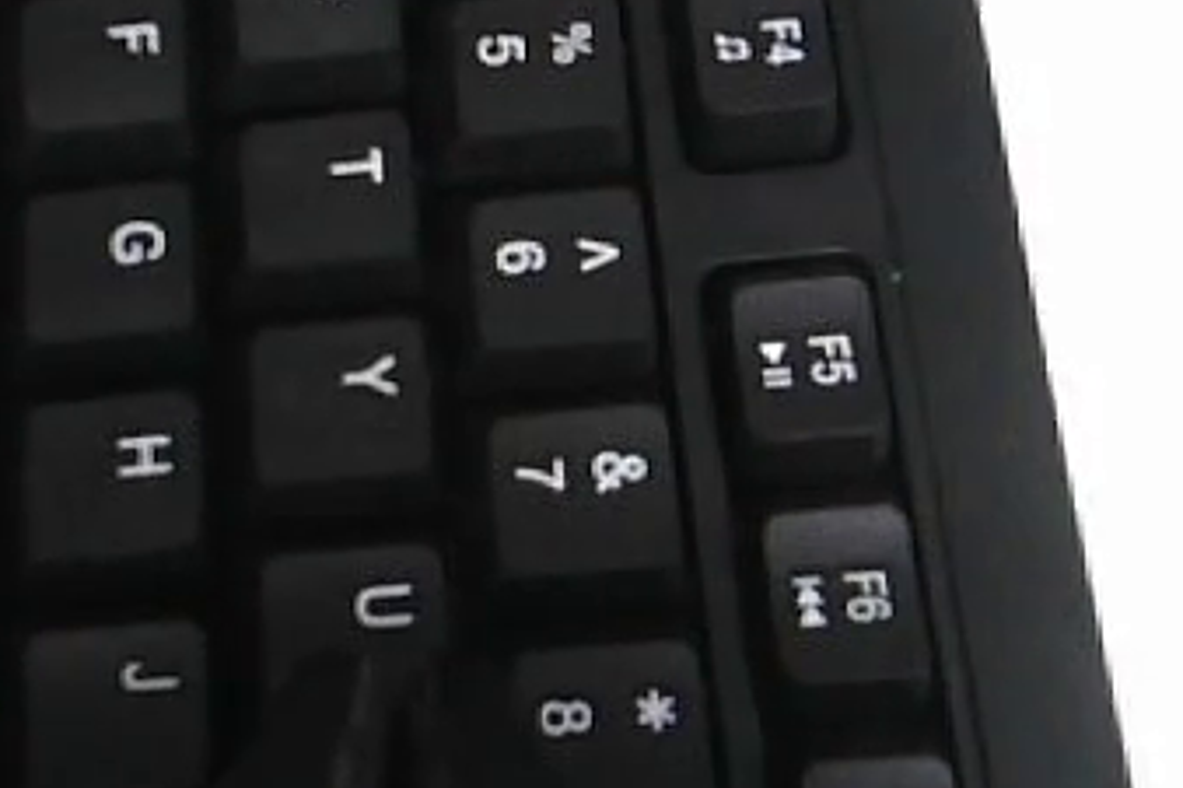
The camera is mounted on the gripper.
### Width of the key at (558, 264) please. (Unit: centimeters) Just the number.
1.5

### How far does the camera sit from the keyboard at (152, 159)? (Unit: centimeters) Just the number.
14.9

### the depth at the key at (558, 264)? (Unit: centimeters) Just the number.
14.2

